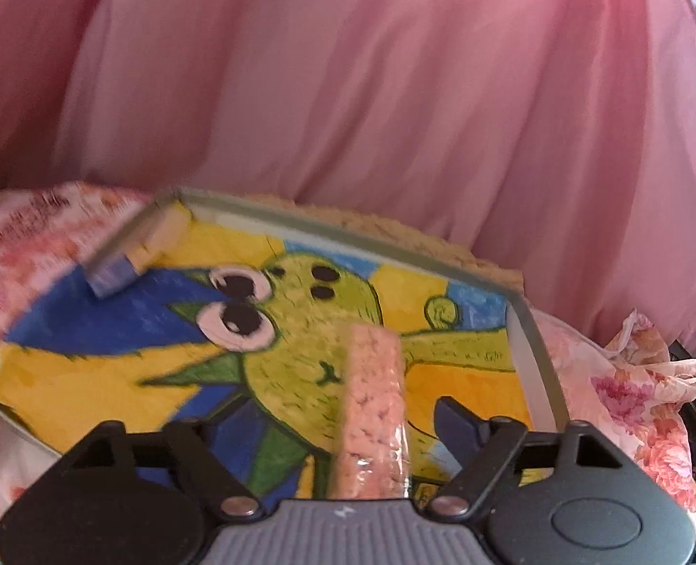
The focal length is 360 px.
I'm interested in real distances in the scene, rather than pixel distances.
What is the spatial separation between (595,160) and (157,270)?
528mm

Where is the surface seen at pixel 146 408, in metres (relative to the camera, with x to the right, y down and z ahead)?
(-0.116, 0.069, 0.171)

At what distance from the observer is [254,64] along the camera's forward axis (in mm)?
378

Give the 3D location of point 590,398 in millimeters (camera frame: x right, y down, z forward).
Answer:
(244, 109, 283)

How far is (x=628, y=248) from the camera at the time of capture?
31.6cm

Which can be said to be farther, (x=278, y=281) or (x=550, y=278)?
(x=550, y=278)

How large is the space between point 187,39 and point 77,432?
0.403 m

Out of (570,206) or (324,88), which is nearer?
(324,88)

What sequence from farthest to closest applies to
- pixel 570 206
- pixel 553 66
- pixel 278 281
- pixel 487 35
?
1. pixel 570 206
2. pixel 553 66
3. pixel 487 35
4. pixel 278 281

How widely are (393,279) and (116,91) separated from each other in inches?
15.08

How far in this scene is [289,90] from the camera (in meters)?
0.398

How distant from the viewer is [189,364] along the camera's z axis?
8.06 inches

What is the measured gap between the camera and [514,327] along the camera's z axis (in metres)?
0.320

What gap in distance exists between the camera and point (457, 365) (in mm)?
275

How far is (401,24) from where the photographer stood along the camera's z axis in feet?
1.062

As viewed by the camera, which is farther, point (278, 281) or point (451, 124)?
point (451, 124)

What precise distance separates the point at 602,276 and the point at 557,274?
0.104m

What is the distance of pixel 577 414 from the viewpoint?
0.830 feet

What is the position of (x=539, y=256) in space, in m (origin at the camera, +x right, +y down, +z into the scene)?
(0.286, -0.044, 0.481)

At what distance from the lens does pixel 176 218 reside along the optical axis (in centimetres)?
29.6

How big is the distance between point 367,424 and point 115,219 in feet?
0.961

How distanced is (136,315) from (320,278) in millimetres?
153

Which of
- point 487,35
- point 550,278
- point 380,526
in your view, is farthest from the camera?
point 550,278
